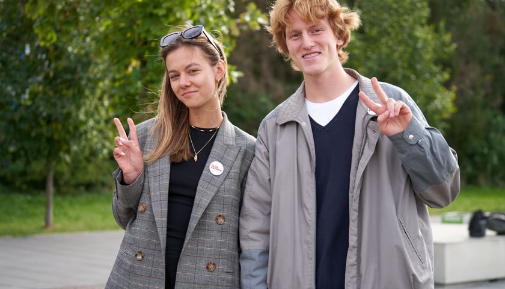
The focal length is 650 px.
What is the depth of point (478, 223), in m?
7.402
